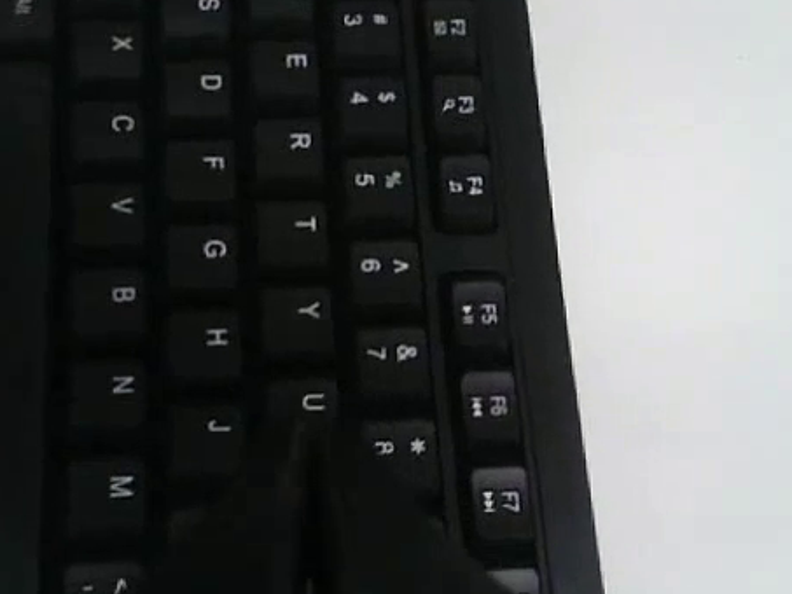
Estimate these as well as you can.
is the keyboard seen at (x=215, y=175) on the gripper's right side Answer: no
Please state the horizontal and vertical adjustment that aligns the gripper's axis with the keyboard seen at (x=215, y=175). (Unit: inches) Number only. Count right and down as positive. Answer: [-0.7, -1.3]
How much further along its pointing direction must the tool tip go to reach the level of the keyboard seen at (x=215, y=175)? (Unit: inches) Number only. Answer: 3.1
